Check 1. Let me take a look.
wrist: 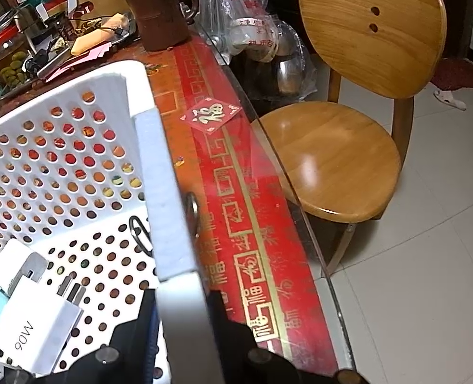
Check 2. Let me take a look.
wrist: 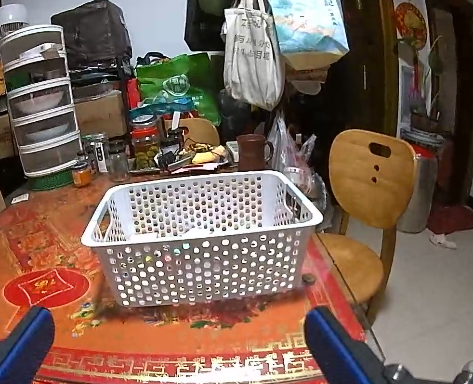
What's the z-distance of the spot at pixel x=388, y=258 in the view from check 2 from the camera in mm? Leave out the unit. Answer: 1124
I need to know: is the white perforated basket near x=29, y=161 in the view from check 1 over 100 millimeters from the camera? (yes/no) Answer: yes
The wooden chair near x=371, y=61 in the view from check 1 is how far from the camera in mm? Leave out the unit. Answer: 705
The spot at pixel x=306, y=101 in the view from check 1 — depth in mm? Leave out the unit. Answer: 924
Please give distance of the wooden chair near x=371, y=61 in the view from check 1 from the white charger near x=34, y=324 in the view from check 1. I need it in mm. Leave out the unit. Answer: 885
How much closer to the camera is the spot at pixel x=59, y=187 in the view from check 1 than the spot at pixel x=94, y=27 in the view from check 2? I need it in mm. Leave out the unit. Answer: 999
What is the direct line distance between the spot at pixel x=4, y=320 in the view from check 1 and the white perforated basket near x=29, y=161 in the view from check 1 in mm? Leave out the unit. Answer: 120
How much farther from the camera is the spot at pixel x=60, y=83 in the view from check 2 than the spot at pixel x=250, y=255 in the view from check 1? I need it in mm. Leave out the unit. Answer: 652
